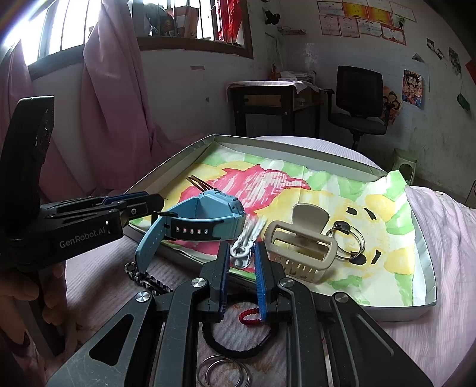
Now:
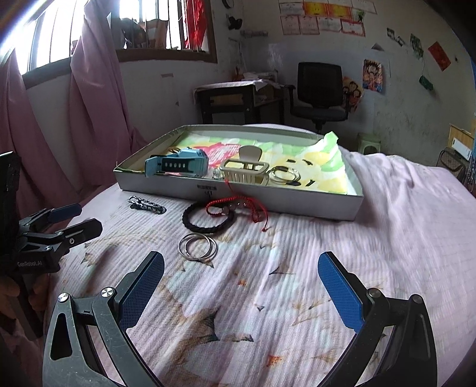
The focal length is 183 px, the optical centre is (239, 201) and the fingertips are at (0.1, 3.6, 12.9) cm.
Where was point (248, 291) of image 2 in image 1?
out of view
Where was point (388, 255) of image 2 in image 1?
out of view
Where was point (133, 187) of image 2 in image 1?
[136, 238]
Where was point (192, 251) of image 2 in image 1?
[216, 381]
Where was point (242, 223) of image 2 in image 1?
[288, 340]
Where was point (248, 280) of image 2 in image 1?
out of view
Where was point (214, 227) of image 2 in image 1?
[249, 349]
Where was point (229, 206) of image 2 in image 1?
[273, 317]
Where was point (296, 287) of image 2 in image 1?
out of view
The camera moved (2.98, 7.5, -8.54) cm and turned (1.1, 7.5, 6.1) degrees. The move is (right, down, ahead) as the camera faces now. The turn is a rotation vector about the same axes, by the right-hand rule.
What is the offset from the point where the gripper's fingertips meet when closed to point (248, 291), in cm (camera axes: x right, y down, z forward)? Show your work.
Match in image 1: out of view, so can't triangulate
Depth ~ 12.8 cm
Right of the camera ~ 0.7 cm
Down from the camera ~ 6.9 cm
Offset = (right, down, depth) - fingertips = (0.7, 6.9, 12.8) - (0.1, 3.6, 12.9) = (0.6, 3.3, -0.1) cm
Would closing now pinch that exact spot? no
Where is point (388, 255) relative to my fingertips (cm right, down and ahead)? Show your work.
Match in image 1: out of view, so can't triangulate
Depth ~ 14.5 cm
Right of the camera ~ 16.5 cm
Down from the camera ~ 6.0 cm
Offset = (right, down, depth) - fingertips = (16.5, 6.0, 14.5) - (0.1, 3.6, 12.9) = (16.4, 2.4, 1.6) cm
Would closing now pinch that exact spot? no
